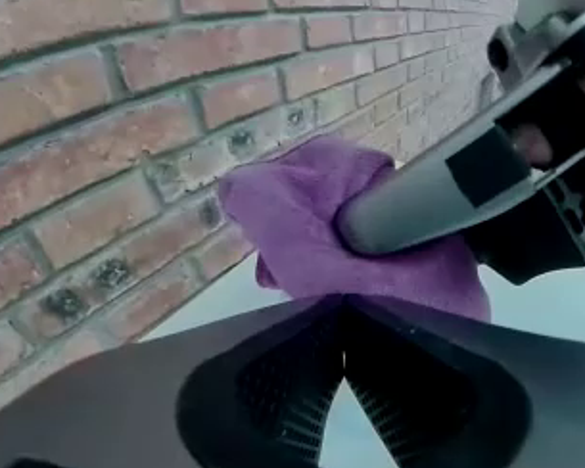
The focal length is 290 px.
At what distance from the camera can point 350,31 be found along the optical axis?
0.39 m

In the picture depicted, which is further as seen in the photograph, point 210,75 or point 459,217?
point 210,75

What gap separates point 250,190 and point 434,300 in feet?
0.30

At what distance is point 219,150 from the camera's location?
318 millimetres

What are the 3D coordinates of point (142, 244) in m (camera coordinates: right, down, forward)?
(-0.154, 0.015, 0.297)

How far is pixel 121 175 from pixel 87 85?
85mm

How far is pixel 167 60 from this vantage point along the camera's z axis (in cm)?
23.3

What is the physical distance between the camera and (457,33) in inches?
31.22

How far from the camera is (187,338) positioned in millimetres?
83

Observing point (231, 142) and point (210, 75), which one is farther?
point (231, 142)

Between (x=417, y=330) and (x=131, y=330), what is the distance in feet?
1.11

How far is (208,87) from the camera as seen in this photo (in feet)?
0.90

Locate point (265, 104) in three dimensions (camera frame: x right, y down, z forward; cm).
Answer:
(-3.7, -15.8, 33.6)

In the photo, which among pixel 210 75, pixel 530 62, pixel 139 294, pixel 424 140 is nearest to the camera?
pixel 530 62

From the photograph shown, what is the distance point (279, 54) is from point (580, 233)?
35.3cm

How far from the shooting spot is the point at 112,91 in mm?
214

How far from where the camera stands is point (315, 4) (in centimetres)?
31.9

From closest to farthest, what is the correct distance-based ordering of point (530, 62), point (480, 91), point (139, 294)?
1. point (530, 62)
2. point (139, 294)
3. point (480, 91)

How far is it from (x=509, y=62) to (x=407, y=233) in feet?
0.33

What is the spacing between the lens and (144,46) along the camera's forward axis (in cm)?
21.4

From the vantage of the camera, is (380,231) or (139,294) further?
(139,294)

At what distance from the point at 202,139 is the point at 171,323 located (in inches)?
8.58

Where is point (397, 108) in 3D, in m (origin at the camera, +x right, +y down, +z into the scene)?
(0.248, -0.292, 0.609)
